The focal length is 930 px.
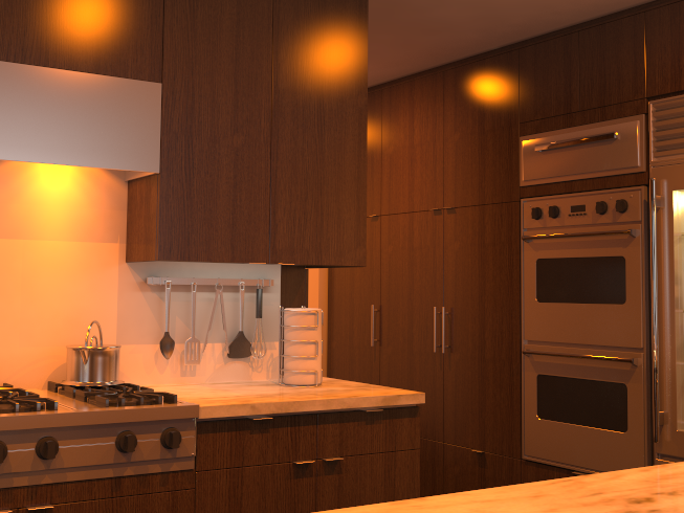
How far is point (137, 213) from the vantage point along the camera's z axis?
3.37 meters

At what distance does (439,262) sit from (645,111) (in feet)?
5.08

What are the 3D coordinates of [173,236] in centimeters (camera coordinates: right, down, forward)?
(-59, -7, 323)

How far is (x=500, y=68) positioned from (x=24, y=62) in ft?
8.96

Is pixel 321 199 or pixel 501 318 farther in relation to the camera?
pixel 501 318

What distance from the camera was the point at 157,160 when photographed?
3201 millimetres

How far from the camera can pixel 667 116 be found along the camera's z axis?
13.3ft

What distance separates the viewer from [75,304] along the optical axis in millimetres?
3340

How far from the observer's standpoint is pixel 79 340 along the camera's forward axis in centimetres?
334

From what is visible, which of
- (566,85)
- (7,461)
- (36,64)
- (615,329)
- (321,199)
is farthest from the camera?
(566,85)

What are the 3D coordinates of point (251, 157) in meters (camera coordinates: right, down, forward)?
(-0.33, -0.37, 3.42)

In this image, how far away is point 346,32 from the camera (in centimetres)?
367

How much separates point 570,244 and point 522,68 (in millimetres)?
974

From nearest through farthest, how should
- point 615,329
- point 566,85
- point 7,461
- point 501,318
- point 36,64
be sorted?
1. point 7,461
2. point 36,64
3. point 615,329
4. point 566,85
5. point 501,318

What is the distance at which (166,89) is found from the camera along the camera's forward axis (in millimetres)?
3229

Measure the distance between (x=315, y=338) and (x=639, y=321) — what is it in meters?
1.54

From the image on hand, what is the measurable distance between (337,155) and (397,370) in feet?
7.38

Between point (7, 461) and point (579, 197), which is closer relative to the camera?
point (7, 461)

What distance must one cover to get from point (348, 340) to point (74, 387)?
119 inches

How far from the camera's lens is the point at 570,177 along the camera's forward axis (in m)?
4.49

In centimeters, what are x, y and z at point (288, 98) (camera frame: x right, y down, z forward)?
(-20, -60, 351)

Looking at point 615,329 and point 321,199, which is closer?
point 321,199

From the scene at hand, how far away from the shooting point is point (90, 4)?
308 centimetres
